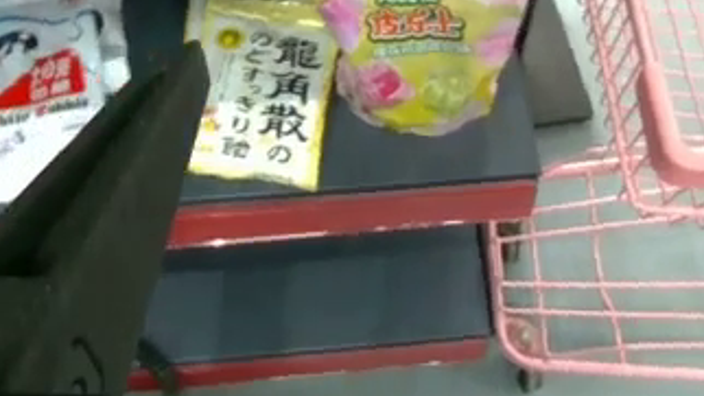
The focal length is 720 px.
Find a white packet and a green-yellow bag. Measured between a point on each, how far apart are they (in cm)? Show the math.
White packet: at (25, 73), depth ~ 63.8 cm
Green-yellow bag: at (429, 16), depth ~ 57.6 cm
Gap in the image plane ~ 36.3 cm
Depth gap = 63.8 - 57.6 = 6.2 cm
Straight-line distance = sqrt(gap in the image plane**2 + depth gap**2) = sqrt(36.3**2 + 6.2**2) = 36.8 cm
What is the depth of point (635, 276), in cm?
112.6
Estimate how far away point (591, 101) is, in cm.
130.9
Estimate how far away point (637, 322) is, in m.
1.070
